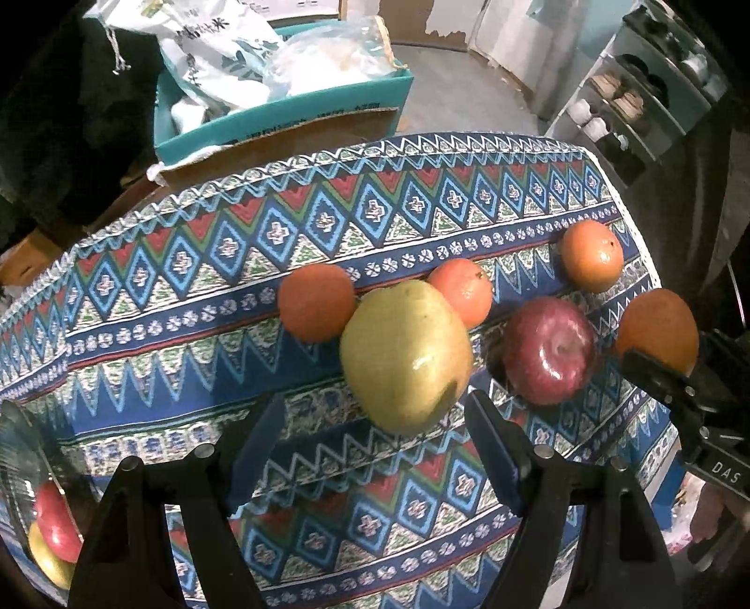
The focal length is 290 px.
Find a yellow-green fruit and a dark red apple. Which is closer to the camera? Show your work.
Yellow-green fruit: pixel (407, 358), depth ~ 12.6 cm
Dark red apple: pixel (548, 337), depth ~ 14.6 cm
Depths: 12.6 < 14.6
Closer to the camera: yellow-green fruit
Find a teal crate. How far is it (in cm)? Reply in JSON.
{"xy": [389, 92], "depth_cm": 29.8}
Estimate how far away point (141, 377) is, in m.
0.14
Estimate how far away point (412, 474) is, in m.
0.16
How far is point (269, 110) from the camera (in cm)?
25.1
